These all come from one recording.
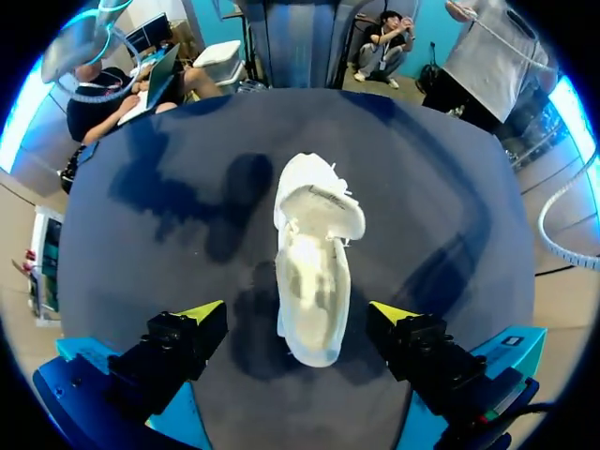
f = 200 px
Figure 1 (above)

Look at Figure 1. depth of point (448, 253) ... 29.8 centimetres
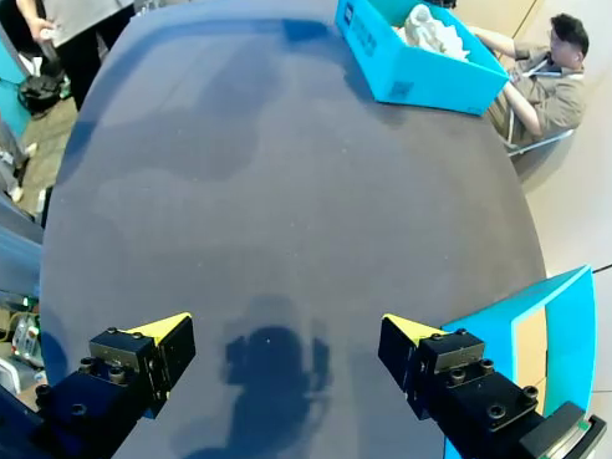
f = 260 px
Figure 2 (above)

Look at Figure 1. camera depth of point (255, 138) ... 35.7 centimetres
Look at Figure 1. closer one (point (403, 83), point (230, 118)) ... point (230, 118)
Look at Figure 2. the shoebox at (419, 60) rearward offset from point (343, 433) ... 7.8 centimetres
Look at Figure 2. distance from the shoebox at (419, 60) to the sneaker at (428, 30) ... 24.0 centimetres
